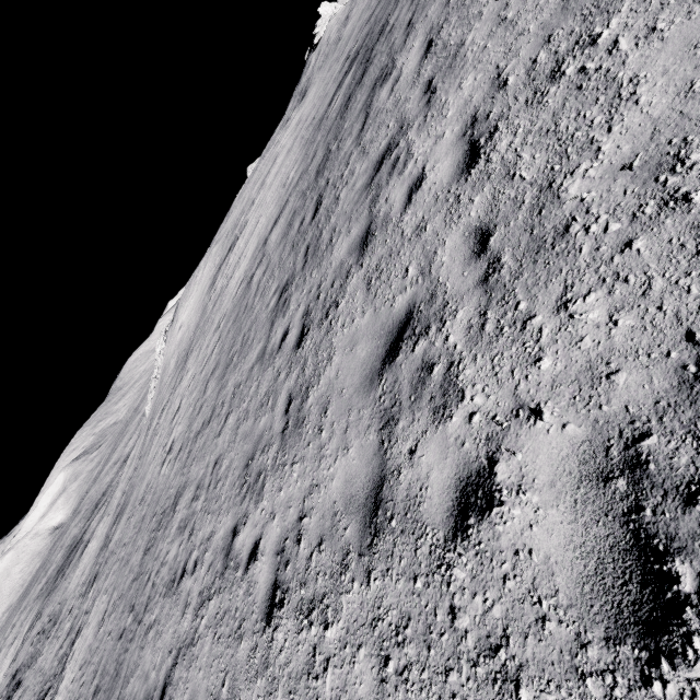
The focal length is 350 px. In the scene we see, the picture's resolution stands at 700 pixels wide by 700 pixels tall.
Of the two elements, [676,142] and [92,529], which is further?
[92,529]

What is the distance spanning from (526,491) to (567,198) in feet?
7.33

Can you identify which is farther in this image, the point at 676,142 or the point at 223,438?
the point at 223,438

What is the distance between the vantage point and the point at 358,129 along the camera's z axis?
8.58 m

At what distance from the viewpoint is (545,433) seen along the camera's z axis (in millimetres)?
2264

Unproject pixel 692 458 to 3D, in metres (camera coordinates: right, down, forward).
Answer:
(1.62, 0.51, 1.65)

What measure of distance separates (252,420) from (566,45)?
24.3ft

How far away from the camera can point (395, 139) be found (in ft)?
20.5

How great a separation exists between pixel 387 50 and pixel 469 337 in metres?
9.83

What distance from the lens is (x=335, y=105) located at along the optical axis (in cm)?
1290

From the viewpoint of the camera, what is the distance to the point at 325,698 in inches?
120

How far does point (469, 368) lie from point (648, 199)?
1605 mm

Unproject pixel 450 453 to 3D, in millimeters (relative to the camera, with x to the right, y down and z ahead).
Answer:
(813, 840, 2844)

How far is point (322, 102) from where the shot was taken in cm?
1675

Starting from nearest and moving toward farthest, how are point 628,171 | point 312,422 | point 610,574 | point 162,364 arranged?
point 610,574 → point 628,171 → point 312,422 → point 162,364

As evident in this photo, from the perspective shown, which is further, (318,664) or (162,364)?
(162,364)

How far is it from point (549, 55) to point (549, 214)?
203 cm

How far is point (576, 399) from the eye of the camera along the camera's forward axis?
217 centimetres

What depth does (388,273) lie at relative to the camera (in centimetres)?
473

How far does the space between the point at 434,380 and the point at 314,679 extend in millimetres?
2998

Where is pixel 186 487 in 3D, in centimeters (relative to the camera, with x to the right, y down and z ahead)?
(-501, 420, 1072)

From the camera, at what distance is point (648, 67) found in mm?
2555

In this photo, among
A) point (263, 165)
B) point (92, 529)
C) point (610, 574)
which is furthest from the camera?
point (92, 529)
